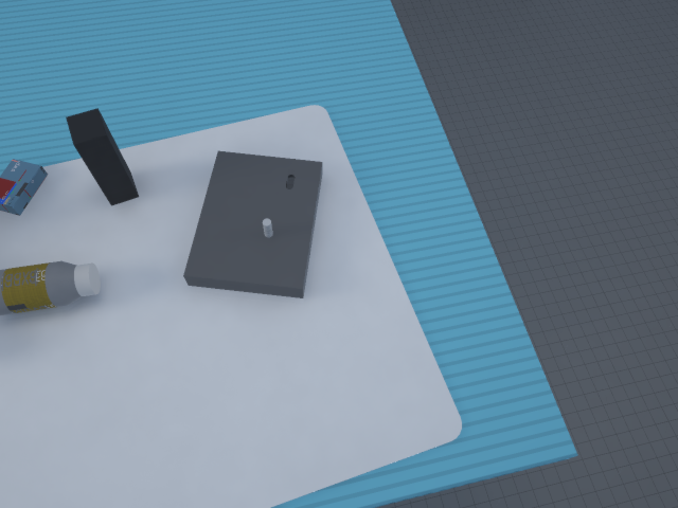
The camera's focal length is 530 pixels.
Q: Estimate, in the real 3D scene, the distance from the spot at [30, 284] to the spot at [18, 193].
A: 130mm
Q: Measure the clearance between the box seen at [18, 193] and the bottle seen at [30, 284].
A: 78mm
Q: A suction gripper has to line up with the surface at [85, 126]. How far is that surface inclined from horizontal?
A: 0 degrees
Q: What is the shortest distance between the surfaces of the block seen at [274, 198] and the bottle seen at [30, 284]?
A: 82mm
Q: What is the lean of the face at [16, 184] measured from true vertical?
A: 90 degrees
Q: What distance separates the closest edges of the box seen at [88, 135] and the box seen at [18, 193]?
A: 62mm
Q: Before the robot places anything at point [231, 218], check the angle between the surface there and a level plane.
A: 0 degrees
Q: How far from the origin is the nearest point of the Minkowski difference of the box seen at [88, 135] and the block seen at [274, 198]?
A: 77mm
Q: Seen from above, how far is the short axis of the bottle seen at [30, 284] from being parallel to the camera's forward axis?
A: 11 degrees
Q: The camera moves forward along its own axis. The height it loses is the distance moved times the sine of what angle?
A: 62 degrees
